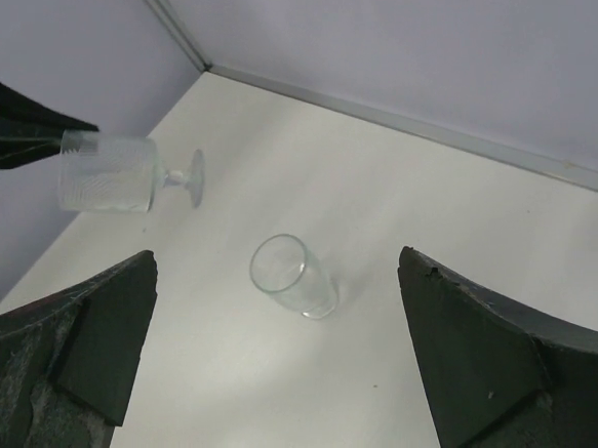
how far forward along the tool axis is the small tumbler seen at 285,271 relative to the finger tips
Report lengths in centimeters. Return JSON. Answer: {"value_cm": 15.8}
